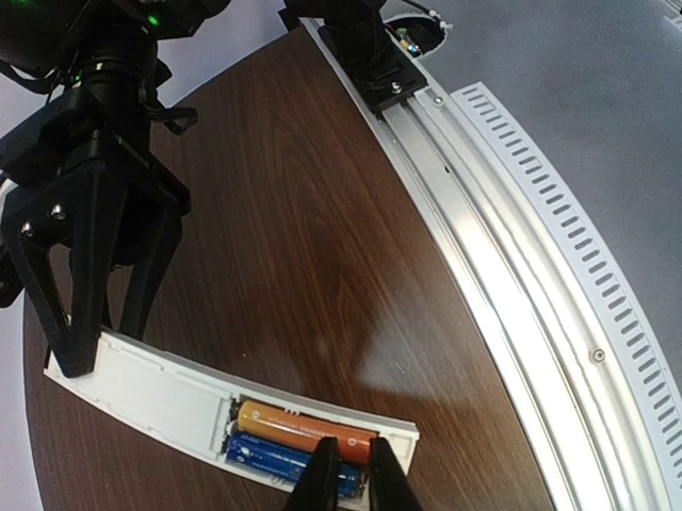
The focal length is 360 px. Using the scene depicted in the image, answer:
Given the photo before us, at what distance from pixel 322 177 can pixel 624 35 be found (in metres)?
0.418

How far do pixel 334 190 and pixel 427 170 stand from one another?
0.090 m

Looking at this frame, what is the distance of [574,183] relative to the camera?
264mm

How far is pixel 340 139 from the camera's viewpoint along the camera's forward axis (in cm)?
35.6

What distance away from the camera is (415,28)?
38.0 cm

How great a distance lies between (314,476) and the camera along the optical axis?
0.232 ft

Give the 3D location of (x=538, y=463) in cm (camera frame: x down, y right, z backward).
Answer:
(14.5, 13.9, -21.2)

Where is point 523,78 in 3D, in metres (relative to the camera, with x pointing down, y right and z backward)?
(-0.197, 0.181, -0.310)

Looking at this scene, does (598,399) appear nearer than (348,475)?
No

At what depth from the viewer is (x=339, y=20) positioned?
308 millimetres

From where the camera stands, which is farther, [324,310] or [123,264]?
[324,310]

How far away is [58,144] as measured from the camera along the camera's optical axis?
4.08 inches

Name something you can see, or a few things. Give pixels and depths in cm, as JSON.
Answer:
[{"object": "batteries", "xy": [303, 428], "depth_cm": 9.7}]

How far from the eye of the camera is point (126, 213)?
14.5 cm

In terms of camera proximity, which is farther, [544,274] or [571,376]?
[544,274]

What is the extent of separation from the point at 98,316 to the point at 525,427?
0.269 meters

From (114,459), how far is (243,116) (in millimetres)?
459

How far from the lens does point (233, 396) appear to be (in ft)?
0.343
